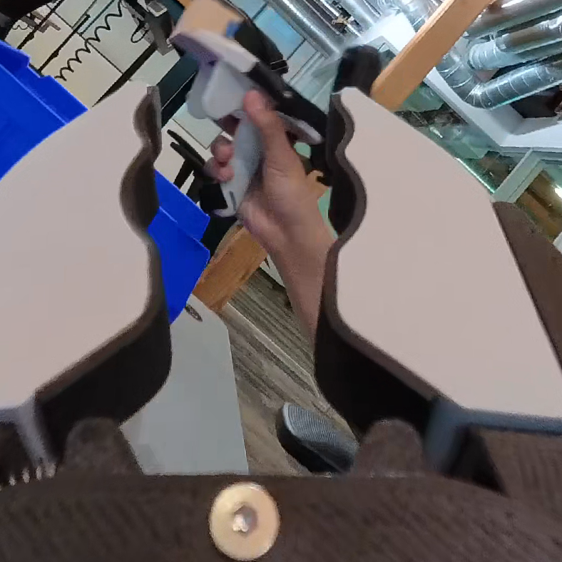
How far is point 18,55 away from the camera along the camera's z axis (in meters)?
0.554

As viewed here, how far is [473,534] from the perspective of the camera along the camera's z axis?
2.27 inches

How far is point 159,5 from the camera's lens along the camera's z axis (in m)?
1.847

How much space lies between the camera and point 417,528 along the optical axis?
0.190 feet

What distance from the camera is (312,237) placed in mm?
457

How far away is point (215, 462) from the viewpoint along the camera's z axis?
1.491 ft
